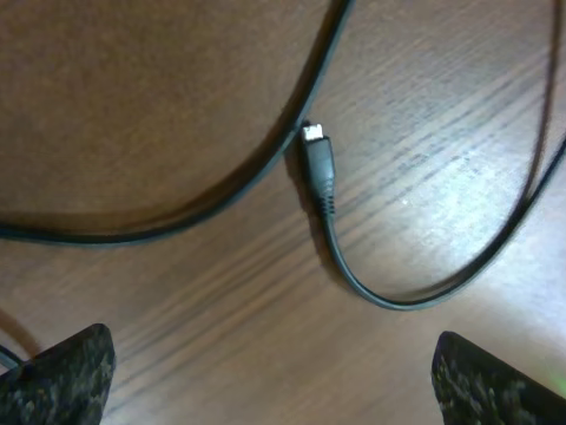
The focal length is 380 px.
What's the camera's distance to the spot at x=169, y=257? From the viewpoint of this photo, the spot at x=169, y=257 is 7.2 inches away.
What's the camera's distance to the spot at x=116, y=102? From the viewpoint of this photo, the spot at x=116, y=102 is 6.2 inches away.
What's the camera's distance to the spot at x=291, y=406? From the viewpoint of this photo, the spot at x=291, y=406 is 9.0 inches away.
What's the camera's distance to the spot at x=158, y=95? From the viewpoint of this photo, the spot at x=158, y=95 is 6.4 inches away.
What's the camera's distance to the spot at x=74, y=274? From the viewpoint of this photo, the spot at x=74, y=274 is 6.8 inches away.
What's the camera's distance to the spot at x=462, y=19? From the viewpoint of this photo, the spot at x=462, y=19 is 7.5 inches away.
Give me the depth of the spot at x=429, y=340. The distance from the camera to the spot at x=429, y=340 is 9.7 inches.
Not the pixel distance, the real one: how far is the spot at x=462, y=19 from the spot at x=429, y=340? Between the spot at x=462, y=19 and the spot at x=429, y=340, the distance is 7.4 inches.
